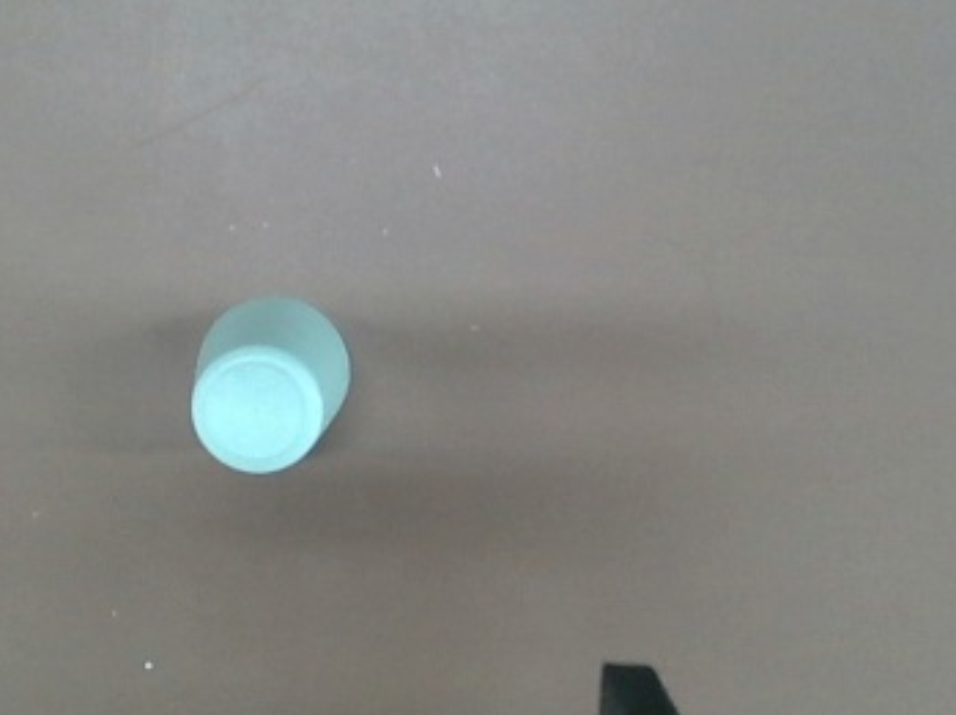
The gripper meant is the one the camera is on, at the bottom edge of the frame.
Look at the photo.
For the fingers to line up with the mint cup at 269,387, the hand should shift 2.8cm to the left.
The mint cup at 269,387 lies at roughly 45.0cm from the camera.
